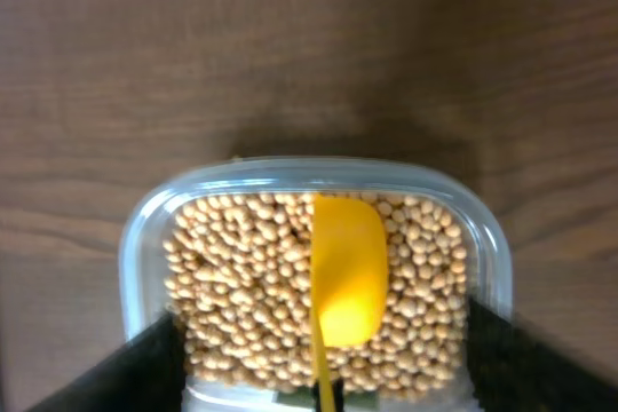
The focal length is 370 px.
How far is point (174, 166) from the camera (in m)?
0.227
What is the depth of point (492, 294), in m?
0.143
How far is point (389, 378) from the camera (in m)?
0.167
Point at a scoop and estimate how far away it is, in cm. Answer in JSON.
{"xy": [347, 236], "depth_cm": 14.3}
